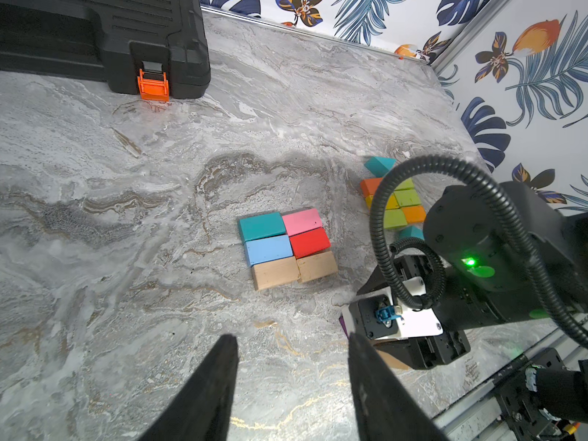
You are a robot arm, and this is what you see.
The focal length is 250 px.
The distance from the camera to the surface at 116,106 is 33.0 cm.
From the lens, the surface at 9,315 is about 22.7 cm away.
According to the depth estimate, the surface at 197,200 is 32.8 cm from the camera.
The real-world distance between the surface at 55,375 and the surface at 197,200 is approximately 20.4 cm.
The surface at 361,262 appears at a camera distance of 39.2 cm.
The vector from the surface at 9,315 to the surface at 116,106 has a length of 25.1 cm.
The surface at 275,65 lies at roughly 47.8 cm from the camera.
